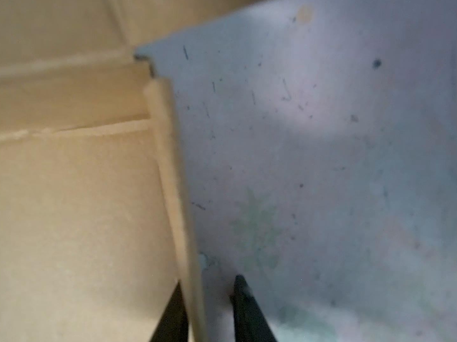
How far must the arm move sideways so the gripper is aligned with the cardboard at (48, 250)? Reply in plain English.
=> The sideways correction needed to align the end effector with the cardboard is 72 mm left.
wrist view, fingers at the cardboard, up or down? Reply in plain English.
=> Seen from the hand camera, aiming at the cardboard calls for a shift up.
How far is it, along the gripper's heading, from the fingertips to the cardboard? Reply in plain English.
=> Along where the gripper points, the separation between its tips and the cardboard is 10 mm.
